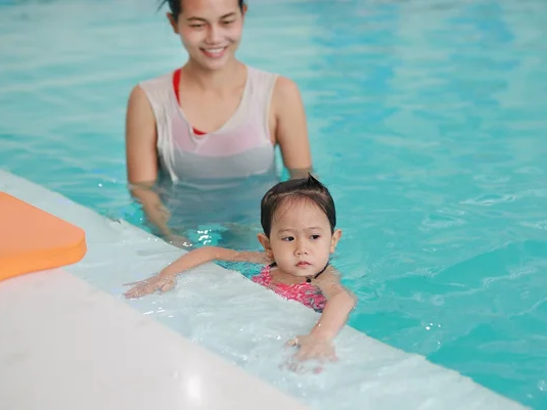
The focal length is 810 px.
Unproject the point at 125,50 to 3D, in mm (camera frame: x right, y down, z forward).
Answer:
(-1373, -1430, 7513)

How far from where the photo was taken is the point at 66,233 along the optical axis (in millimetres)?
2361

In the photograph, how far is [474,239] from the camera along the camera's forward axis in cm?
338

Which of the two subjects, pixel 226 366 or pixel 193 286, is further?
pixel 193 286

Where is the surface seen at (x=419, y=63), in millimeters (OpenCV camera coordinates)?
(1189, -1147, 6562)

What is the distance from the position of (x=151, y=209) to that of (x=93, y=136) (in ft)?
6.76

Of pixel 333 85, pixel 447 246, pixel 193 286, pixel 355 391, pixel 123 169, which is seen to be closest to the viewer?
pixel 355 391

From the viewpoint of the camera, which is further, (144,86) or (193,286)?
(144,86)

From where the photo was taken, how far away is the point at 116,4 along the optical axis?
9990 millimetres

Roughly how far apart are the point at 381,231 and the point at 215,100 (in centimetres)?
92

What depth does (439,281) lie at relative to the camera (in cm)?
305

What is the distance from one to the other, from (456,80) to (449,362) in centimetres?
383

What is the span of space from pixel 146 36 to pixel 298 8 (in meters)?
2.04

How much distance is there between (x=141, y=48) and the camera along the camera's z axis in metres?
7.64

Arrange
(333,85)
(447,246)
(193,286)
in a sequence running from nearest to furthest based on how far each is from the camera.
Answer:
(193,286) < (447,246) < (333,85)

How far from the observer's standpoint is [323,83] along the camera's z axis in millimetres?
6147

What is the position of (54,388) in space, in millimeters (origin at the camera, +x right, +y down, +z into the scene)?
(-479, 401, 1779)

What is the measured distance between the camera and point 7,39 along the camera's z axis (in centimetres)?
802

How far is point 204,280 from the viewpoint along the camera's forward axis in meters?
2.46

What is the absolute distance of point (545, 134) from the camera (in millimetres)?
4716

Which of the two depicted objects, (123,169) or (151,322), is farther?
(123,169)

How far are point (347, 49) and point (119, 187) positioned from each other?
11.7ft

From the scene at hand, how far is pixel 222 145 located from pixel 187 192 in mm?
271
